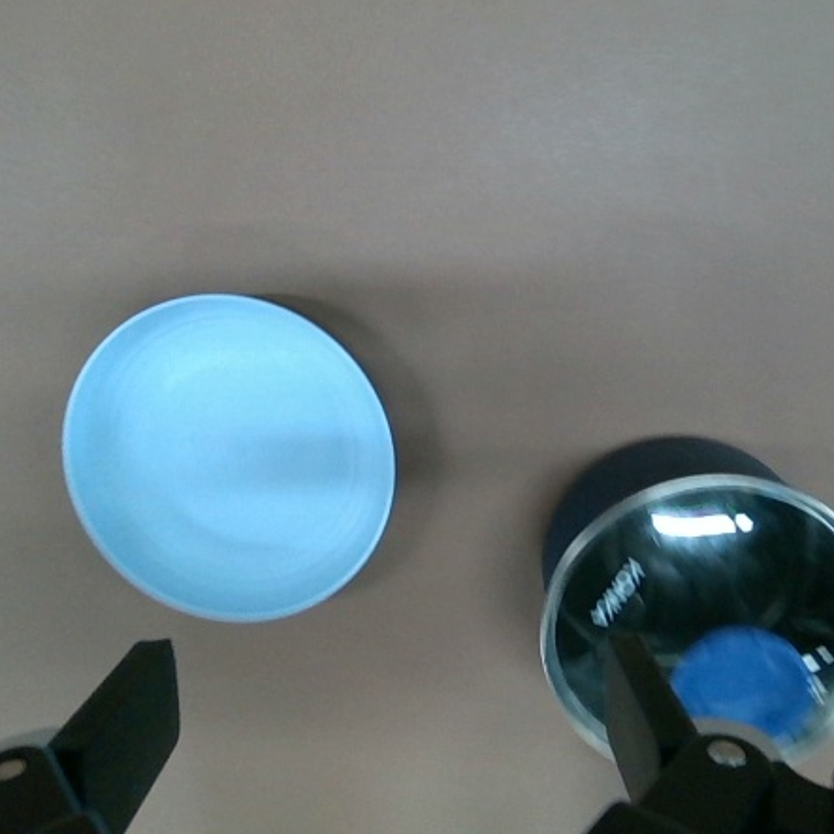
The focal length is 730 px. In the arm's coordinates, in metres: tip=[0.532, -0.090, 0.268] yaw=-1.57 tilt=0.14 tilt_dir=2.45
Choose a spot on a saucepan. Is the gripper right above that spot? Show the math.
Saucepan: pixel (712, 610)
Going straight down, the gripper lands at: (457, 383)
Error right in the picture ≈ 0.130 m
Error up in the picture ≈ -0.094 m
Picture right, in the arm's axes = (cos(yaw), sin(yaw)) = (cos(-1.57), sin(-1.57)) = (0.001, -1.000)
Picture up, in the arm's axes = (-sin(yaw), cos(yaw)) = (1.000, 0.001)
Move = error right · picture right + error up · picture up = 0.130 · (0.001, -1.000) + (-0.094) · (1.000, 0.001) = (-0.094, -0.130) m
Target = tip + move = (0.532, -0.090) + (-0.094, -0.130) = (0.438, -0.220) m
Distance to move = √((-0.094)² + (-0.130)²) = 0.160 m
Lined up (within 0.02 m)? 0.160 ≥ 0.02, so no
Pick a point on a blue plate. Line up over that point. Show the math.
Blue plate: pixel (230, 456)
Going straight down, the gripper lands at: (457, 383)
Error right in the picture ≈ -0.140 m
Error up in the picture ≈ -0.046 m
Picture right, in the arm's axes = (cos(yaw), sin(yaw)) = (cos(-1.57), sin(-1.57)) = (0.001, -1.000)
Picture up, in the arm's axes = (-sin(yaw), cos(yaw)) = (1.000, 0.001)
Move = error right · picture right + error up · picture up = -0.140 · (0.001, -1.000) + (-0.046) · (1.000, 0.001) = (-0.046, 0.140) m
Target = tip + move = (0.532, -0.090) + (-0.046, 0.140) = (0.486, 0.050) m
Distance to move = √((-0.046)² + 0.140²) = 0.147 m
Already lined up (within 0.02 m)? 0.147 ≥ 0.02, so no
